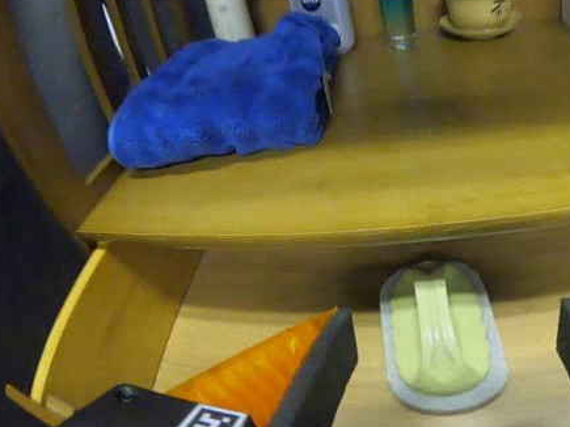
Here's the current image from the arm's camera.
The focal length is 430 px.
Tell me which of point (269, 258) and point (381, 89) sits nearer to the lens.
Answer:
point (381, 89)
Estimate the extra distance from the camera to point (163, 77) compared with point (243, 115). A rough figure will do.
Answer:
51 mm
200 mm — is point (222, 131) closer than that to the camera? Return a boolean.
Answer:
false
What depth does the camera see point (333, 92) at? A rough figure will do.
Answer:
379 mm
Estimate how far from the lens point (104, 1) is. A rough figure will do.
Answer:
316 mm
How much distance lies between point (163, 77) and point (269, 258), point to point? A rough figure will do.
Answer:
211 mm
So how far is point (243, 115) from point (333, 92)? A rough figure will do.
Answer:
127 mm
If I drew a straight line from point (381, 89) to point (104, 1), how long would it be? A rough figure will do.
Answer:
276 mm
